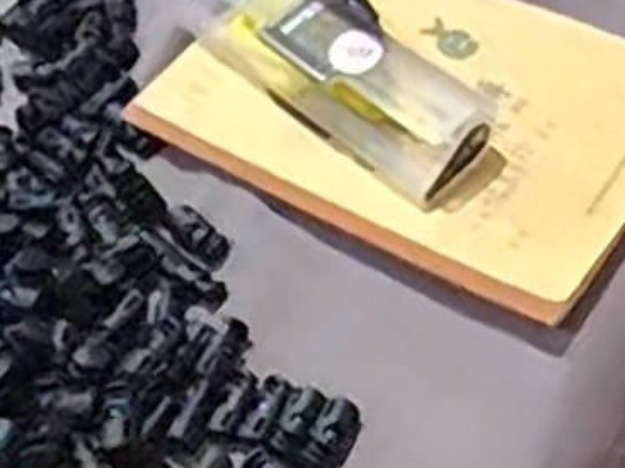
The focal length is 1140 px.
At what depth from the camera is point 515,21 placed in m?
0.510

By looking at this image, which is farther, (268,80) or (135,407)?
(268,80)

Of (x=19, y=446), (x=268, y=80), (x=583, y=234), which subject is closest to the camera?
(x=19, y=446)

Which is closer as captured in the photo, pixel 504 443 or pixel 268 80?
pixel 504 443

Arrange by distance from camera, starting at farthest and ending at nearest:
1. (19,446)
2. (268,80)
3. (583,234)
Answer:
(268,80) > (583,234) > (19,446)

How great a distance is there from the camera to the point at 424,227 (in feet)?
1.471

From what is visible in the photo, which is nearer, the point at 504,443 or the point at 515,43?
the point at 504,443

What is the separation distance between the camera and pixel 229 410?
413 millimetres

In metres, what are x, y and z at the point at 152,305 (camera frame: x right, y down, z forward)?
(-0.061, 0.027, 0.441)

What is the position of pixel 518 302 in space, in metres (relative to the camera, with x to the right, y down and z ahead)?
(0.076, 0.025, 0.422)

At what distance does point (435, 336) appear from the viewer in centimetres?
43.7

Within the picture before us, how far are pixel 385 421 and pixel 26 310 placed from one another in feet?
0.451

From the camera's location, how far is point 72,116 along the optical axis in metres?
0.502

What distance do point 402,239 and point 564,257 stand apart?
6.2 cm

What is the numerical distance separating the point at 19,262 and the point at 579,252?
213mm

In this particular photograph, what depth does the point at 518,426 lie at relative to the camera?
415mm

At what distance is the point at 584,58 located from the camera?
0.490 m

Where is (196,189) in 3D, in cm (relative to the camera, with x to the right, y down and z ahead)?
(-4.8, -1.8, 47.4)

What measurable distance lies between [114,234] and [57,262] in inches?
1.10

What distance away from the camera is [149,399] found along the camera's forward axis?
0.411 meters

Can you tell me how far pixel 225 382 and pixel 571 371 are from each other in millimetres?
127

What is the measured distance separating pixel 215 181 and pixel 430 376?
0.122 meters
